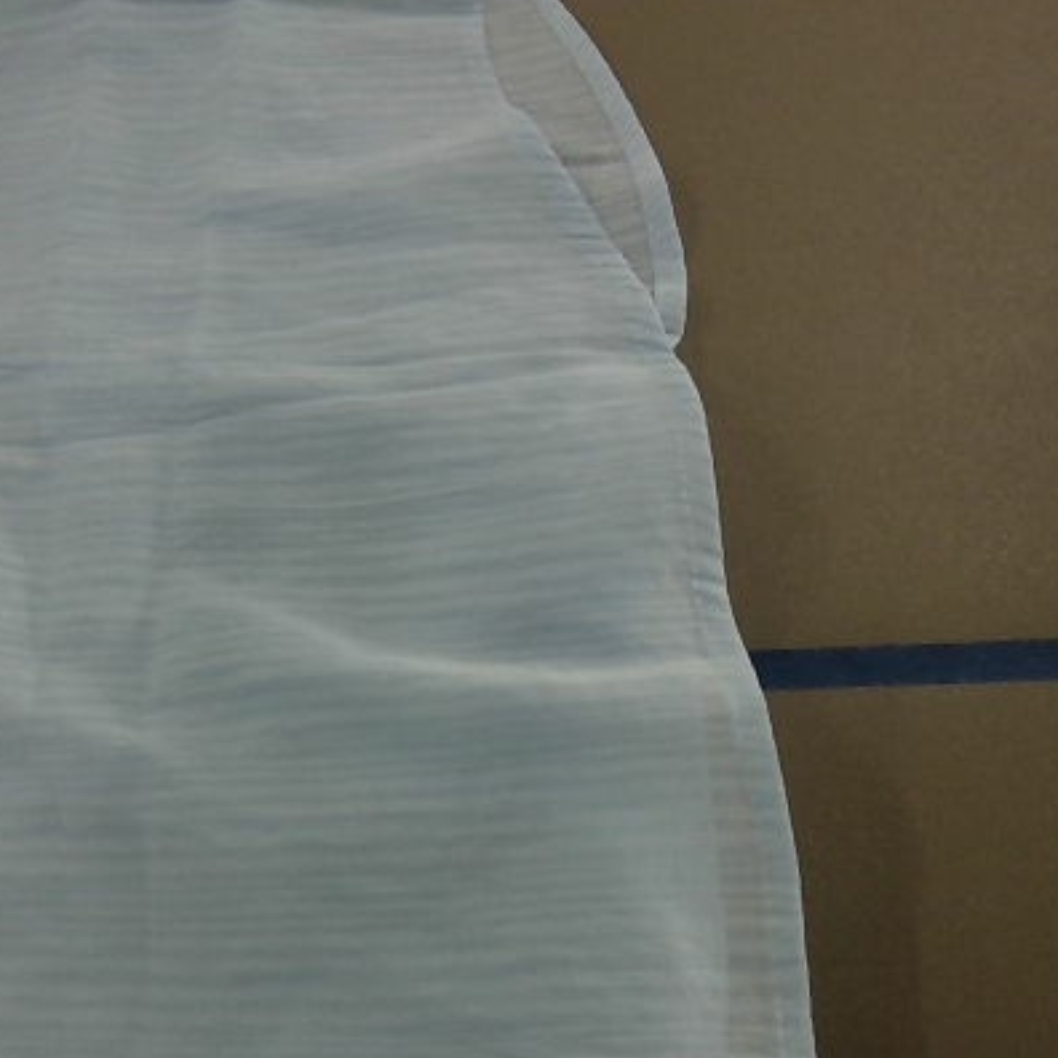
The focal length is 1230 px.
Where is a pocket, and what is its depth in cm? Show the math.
Location: (546, 65)
Opposite edges: (555, 183), (643, 128)
Apparent size = sqrt((643 - 555)**2 + (183 - 128)**2) = 104 px
True size ~ 3.0 cm
Depth = focal length * true size / apparent size = 1230 * 3.0 / 104 = 35.5 cm
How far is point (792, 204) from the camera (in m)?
0.34
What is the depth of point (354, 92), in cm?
37.6
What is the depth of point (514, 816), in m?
0.28
